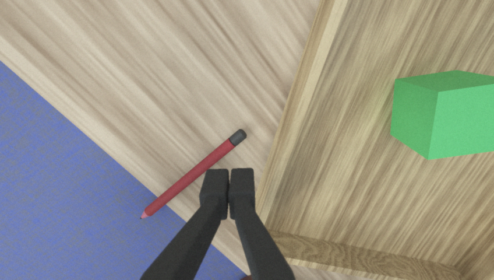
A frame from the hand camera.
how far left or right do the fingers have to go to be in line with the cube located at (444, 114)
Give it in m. Right by 0.100 metres
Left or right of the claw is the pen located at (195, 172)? Left
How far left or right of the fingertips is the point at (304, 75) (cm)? Right by 3.7 centimetres
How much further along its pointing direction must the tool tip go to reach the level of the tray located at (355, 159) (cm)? 3.8 centimetres
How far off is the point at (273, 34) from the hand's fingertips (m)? 0.082 metres
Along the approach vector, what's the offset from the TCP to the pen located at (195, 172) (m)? 0.033 metres
